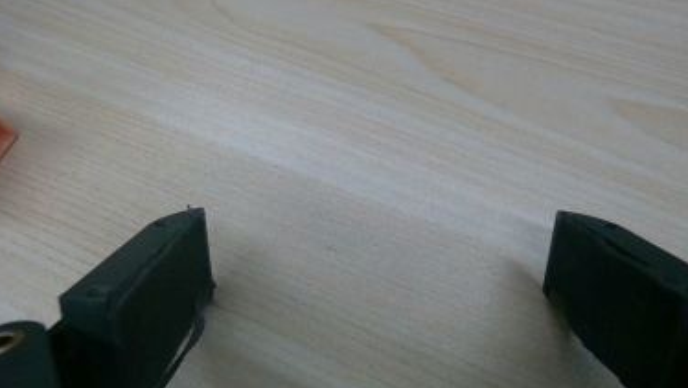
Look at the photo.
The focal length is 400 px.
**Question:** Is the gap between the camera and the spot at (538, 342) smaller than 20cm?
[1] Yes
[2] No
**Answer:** 1

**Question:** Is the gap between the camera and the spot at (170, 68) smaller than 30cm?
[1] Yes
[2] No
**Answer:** 1

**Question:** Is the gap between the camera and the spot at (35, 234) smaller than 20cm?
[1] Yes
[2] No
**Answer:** 1

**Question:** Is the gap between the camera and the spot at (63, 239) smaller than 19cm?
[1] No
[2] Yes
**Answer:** 2

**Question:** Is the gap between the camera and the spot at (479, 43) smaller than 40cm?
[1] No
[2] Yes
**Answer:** 2

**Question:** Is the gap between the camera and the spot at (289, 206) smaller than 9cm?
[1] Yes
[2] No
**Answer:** 2

